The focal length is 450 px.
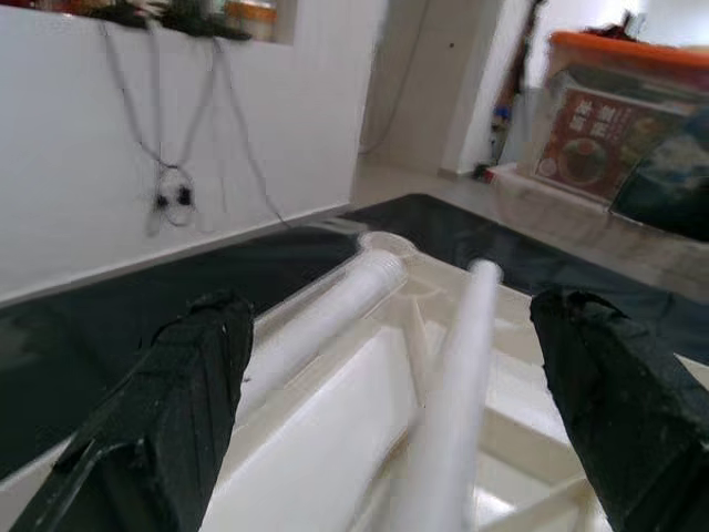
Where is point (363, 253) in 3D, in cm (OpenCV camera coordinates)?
(0.6, -0.8, 38.1)

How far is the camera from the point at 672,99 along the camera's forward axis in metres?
0.750

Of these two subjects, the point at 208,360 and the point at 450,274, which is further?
the point at 450,274

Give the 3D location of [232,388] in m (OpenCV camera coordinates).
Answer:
(-0.025, 0.025, 0.089)

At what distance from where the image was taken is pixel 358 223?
530 millimetres

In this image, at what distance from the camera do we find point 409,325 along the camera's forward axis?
12.49 inches

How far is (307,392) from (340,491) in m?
0.060

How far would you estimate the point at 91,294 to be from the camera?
1.059 feet

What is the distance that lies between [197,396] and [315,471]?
16.9cm

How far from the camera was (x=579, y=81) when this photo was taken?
0.834 m

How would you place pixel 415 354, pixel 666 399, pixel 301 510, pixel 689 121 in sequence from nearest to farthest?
1. pixel 666 399
2. pixel 301 510
3. pixel 415 354
4. pixel 689 121

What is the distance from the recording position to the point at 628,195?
792 mm

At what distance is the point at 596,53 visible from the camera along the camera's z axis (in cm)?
81.5

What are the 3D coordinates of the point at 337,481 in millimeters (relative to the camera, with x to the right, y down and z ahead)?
(-9, 107, 217)

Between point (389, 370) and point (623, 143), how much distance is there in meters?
0.745

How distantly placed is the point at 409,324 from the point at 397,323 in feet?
0.038

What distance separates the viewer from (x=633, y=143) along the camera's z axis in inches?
31.27

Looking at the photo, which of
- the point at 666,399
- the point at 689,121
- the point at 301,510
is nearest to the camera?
the point at 666,399

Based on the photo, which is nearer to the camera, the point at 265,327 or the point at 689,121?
the point at 265,327

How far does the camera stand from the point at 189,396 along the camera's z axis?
6.9 cm

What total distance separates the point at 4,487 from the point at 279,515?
10.6 centimetres

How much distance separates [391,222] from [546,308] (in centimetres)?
46.2

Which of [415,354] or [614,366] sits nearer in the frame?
[614,366]
